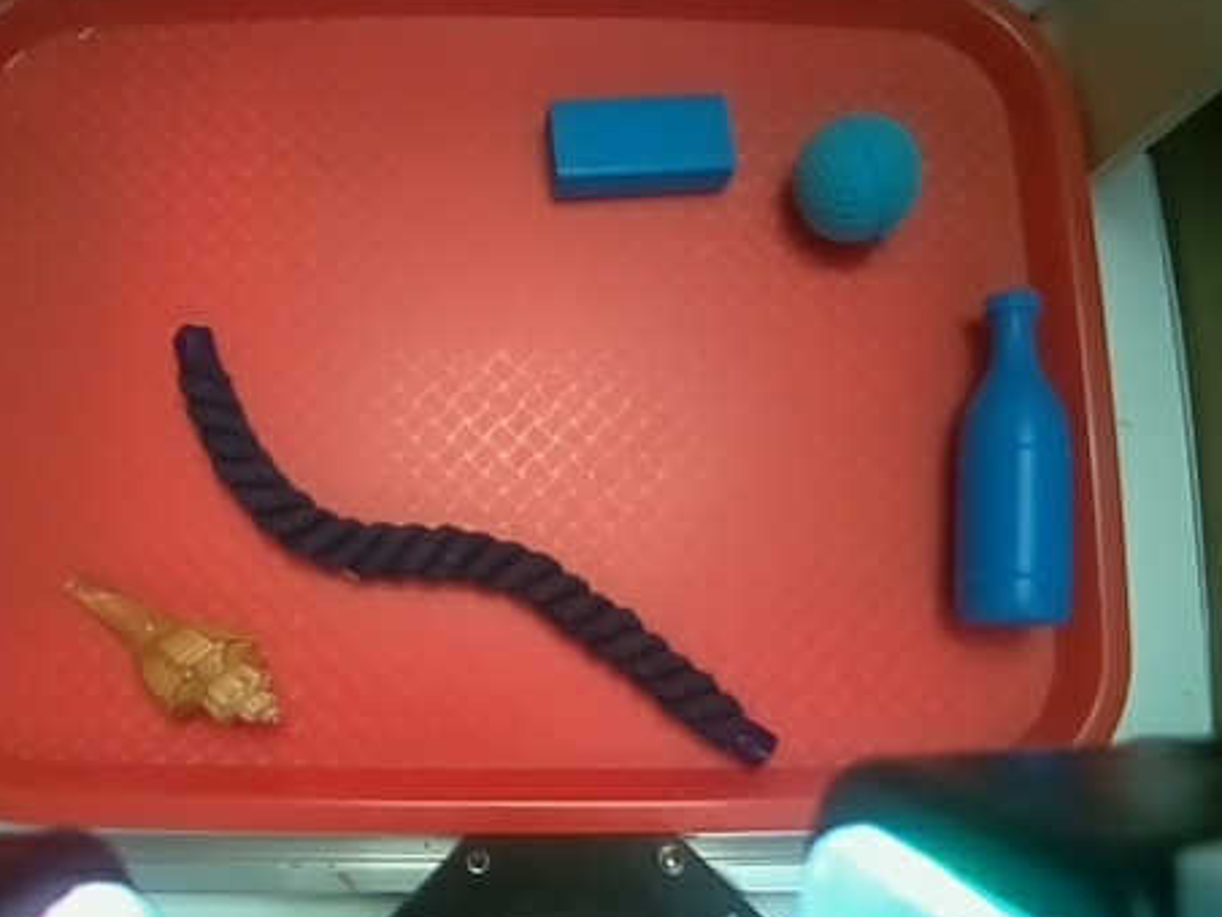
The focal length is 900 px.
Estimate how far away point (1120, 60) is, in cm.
27.9
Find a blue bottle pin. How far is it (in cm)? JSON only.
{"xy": [1012, 472], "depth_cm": 27.5}
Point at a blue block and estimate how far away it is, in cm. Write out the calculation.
Location: (642, 147)
Edge pixels: (549, 150), (733, 144)
Span in pixels = √((733 - 549)² + (150 - 144)²) = 184 px
True span ≈ 6.1 cm
Distance = focal length · true span / span in pixels = 900 · 6.1 / 184 = 29.8 cm
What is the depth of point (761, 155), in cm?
30.6
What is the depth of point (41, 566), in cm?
29.5
